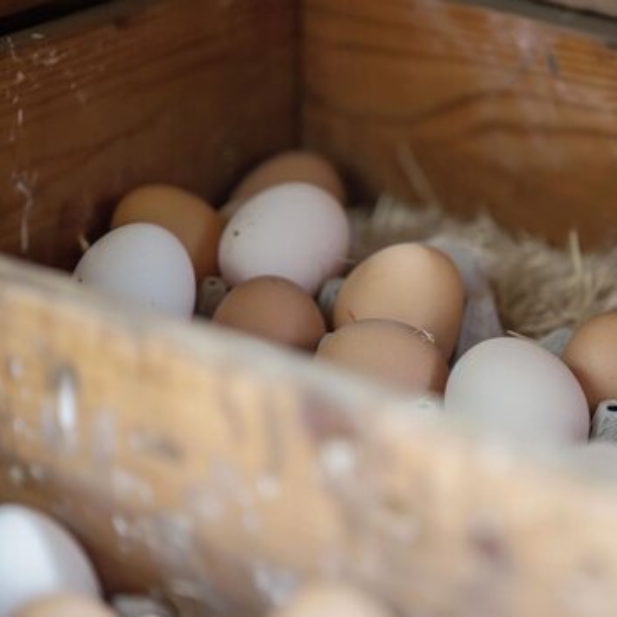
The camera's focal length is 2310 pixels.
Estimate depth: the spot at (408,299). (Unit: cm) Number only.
88.5
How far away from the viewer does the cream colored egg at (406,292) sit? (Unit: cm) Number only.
88.5
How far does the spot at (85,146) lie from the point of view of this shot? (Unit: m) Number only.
0.922
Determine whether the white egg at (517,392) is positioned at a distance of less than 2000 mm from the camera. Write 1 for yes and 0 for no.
1
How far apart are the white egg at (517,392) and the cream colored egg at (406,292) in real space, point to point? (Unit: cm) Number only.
9.3
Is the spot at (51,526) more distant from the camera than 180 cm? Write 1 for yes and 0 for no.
0
